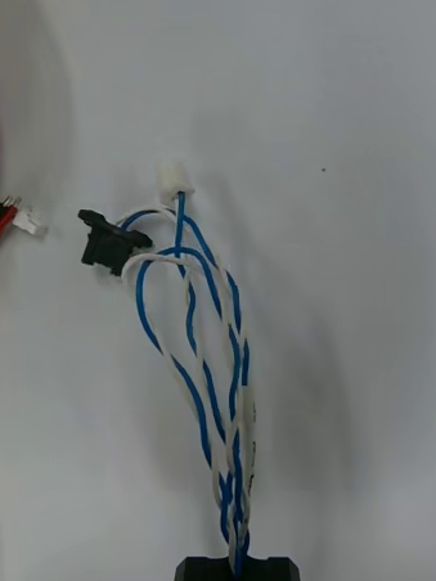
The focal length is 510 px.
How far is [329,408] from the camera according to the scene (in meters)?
0.110

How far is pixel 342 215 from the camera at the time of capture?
0.102 metres

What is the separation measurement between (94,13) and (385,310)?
82mm

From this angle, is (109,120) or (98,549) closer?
(109,120)

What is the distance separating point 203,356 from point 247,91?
0.181 feet

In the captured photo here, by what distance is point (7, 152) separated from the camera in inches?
4.40

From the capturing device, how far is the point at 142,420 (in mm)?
119

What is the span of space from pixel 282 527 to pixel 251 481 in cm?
1.5

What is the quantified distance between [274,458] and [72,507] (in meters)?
0.054

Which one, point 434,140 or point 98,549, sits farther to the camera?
point 98,549

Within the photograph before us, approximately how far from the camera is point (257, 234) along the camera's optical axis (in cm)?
10.6

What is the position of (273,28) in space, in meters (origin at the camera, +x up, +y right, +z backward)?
(0.049, 0.010, -0.098)

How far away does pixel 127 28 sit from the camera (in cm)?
10.2

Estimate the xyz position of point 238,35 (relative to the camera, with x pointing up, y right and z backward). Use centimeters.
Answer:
(4.8, 0.4, -9.9)

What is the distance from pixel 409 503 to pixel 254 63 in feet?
0.327

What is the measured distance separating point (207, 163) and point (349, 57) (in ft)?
0.109

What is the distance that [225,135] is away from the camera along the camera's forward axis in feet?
0.338

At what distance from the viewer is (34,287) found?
0.117 meters

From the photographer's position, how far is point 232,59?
10.0cm

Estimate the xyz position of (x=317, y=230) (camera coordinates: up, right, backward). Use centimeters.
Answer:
(1.2, 2.0, -10.3)

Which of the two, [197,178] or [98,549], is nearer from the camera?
[197,178]
